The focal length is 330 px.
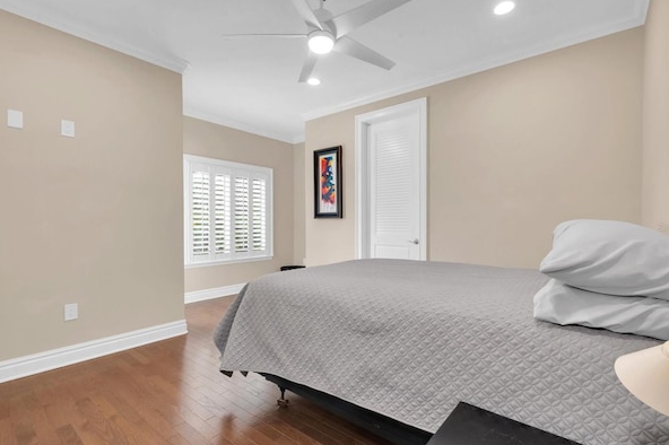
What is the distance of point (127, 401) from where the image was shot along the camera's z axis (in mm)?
2035

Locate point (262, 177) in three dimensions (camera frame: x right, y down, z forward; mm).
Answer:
(-1221, -759, 5661)

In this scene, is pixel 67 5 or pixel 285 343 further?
pixel 67 5

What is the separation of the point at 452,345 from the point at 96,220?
301 centimetres

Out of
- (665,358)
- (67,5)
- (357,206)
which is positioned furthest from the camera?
(357,206)

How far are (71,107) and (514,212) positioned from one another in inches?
156

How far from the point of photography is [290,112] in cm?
478

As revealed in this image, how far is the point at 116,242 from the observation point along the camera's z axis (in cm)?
296

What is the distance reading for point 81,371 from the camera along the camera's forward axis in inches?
99.1

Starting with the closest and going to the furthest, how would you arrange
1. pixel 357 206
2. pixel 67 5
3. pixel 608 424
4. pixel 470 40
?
pixel 608 424
pixel 67 5
pixel 470 40
pixel 357 206

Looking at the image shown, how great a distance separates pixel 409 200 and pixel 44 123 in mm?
3425

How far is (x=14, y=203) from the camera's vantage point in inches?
96.1

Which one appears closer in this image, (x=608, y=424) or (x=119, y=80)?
(x=608, y=424)

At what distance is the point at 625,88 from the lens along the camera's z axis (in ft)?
8.61

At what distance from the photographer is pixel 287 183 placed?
6099 mm

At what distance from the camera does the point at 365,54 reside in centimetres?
250

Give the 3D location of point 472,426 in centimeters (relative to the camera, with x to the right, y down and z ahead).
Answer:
(41, 60, 96)

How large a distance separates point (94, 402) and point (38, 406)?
0.33 metres

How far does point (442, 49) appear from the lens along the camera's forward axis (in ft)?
10.1

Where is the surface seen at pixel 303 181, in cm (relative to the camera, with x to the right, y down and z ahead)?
(-57, -75, 608)

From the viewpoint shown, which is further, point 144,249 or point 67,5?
point 144,249

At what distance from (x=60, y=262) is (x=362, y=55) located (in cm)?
287

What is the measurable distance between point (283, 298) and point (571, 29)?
10.4 ft
